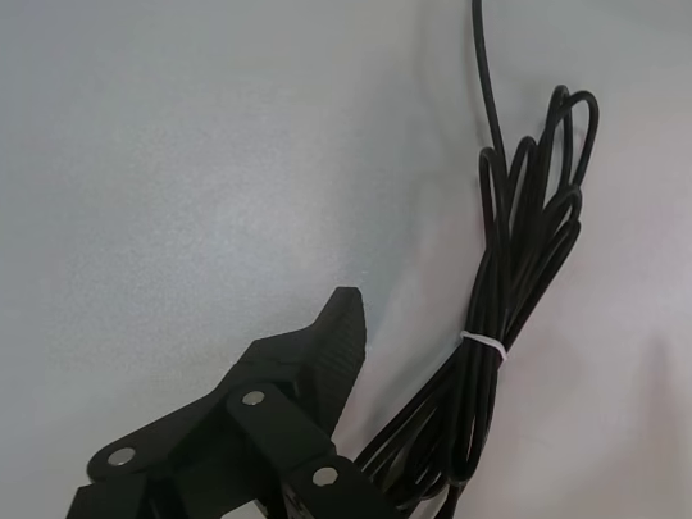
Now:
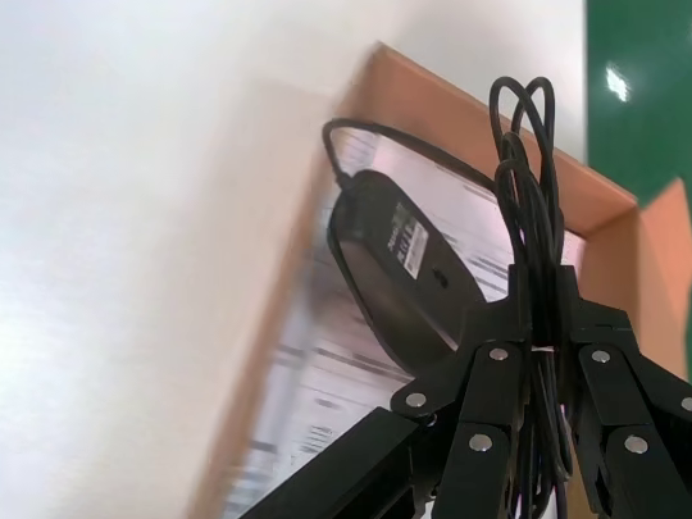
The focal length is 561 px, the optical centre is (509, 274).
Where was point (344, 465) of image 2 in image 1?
on the gripper
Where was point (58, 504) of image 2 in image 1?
out of view
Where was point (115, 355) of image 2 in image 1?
out of view
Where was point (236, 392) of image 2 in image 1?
out of view
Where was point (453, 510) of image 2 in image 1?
on the gripper
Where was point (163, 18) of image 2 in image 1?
out of view
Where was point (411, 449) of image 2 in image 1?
on the gripper
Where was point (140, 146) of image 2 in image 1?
out of view
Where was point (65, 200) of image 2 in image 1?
out of view
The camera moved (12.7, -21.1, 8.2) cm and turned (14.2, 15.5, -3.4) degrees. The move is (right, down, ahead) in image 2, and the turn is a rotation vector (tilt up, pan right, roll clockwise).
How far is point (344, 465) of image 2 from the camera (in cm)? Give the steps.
Match in image 1: it moves with the camera, so can't triangulate
Estimated depth ≈ 8.4 cm
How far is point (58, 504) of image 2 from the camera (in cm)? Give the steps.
Match in image 1: out of view, so can't triangulate
Estimated depth ≈ 17.8 cm
